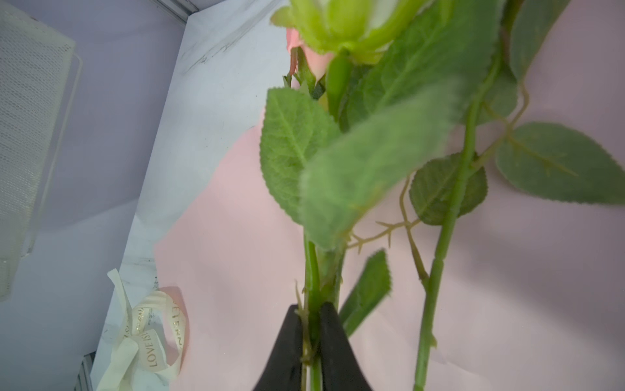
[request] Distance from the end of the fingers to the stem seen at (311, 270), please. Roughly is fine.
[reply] 2 centimetres
